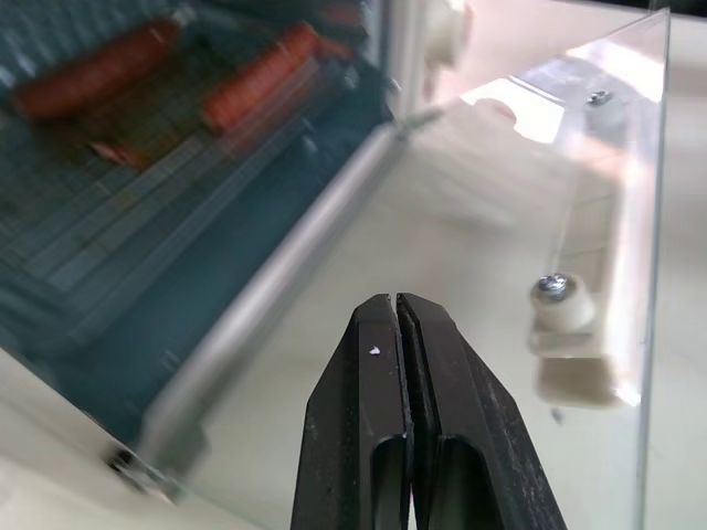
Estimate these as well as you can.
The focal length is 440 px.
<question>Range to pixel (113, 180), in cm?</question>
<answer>20.3</answer>
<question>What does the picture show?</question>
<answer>A black gripper is held over the open glass door of what looks like a small toaster oven with reddish, sausage-like items inside.</answer>
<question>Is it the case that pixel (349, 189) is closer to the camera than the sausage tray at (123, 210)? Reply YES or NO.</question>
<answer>NO</answer>
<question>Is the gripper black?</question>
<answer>Yes, it's black.</answer>
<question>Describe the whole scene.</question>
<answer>A small oven-like appliance stands open, with its clear glass door folded down and a white handle held on by screws. Inside, reddish sausage-shaped items rest on a wire rack or tray, blurred by motion. The closed black jaws of a gripper point in from the bottom, and the surface around the appliance is pale.</answer>
